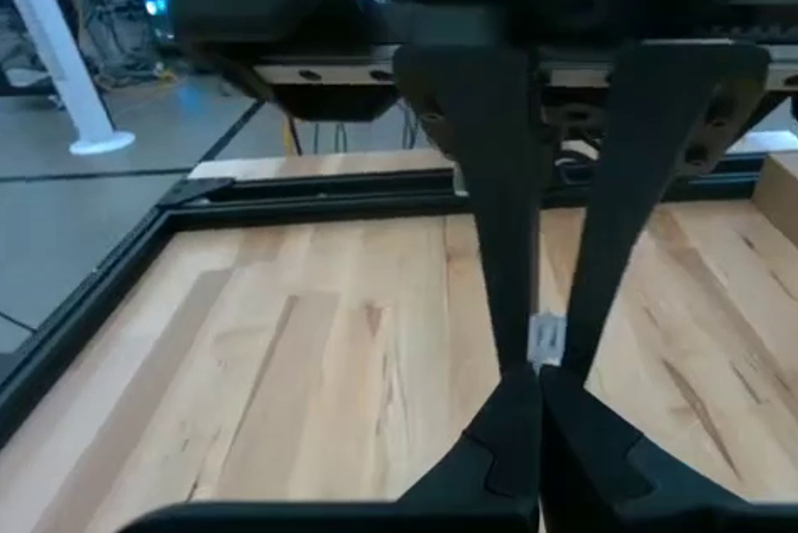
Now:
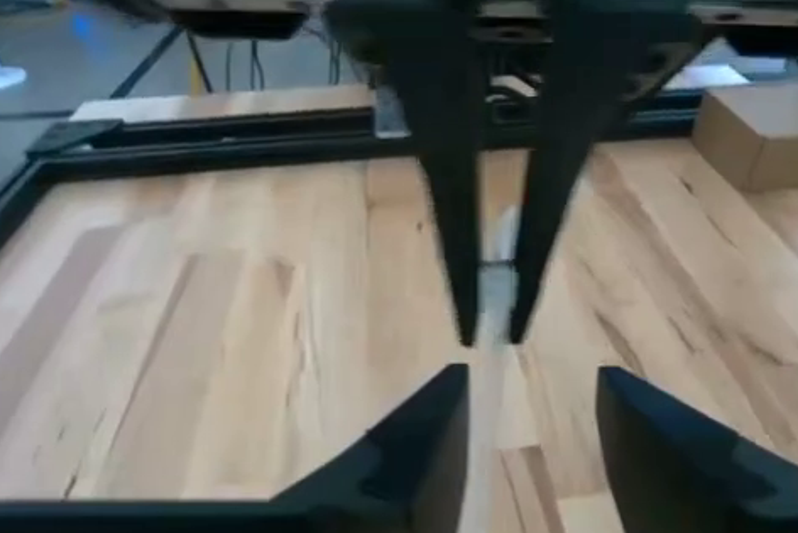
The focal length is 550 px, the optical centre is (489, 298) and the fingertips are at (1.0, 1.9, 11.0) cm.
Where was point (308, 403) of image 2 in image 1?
[396, 430]
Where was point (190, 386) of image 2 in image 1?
[293, 409]
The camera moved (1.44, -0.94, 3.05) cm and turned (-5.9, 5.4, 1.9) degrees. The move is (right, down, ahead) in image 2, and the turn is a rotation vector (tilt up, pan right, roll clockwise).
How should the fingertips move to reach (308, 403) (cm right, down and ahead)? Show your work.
In image 1: (396, 430)
Lens distortion: small
Without the rotation = (396, 430) rotated by (5.9, -5.4, -1.9) degrees = (348, 377)
Shift in x = 348 − 308 = 40 px
Pixels from centre = 348 − 489 = -141 px
Depth = (focal length × move right − pixels from centre × move ahead) / shift = (550 × 1.44 − (-141) × 3.05) / 40 = (792 − (-430.05)) / 40 = 1222.05 / 40 = 30.6 cm
Right of the camera = (x − centre x) × depth / focal length = (308 − 489) × 30.6 / 550 = -10.1 cm
Down from the camera = (y − centre y) × depth / focal length = (403 − 298) × 30.6 / 550 = 5.8 cm
Offset = (right, down, depth) − fingertips = (-10.1, 5.8, 30.6) − (1.0, 1.9, 11.0) = (-11.1, 3.9, 19.6) cm
Would closing now pinch that exact spot? no
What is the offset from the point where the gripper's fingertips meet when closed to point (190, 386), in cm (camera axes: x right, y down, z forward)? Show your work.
In image 1: (293, 409)
Lens distortion: small
Without the rotation = (293, 409) rotated by (5.9, -5.4, -1.9) degrees = (239, 362)
Shift in x = 239 − 190 = 49 px
Pixels from centre = 239 − 489 = -250 px
Depth = (focal length × move right − pixels from centre × move ahead) / shift = (550 × 1.44 − (-250) × 3.05) / 49 = (792 − (-762.5)) / 49 = 1554.5 / 49 = 31.7 cm
Right of the camera ≈ -17.5 cm
Down from the camera ≈ 5.1 cm
Offset = (right, down, depth) − fingertips = (-17.5, 5.1, 31.7) − (1.0, 1.9, 11.0) = (-18.5, 3.2, 20.7) cm
Would closing now pinch that exact spot? no
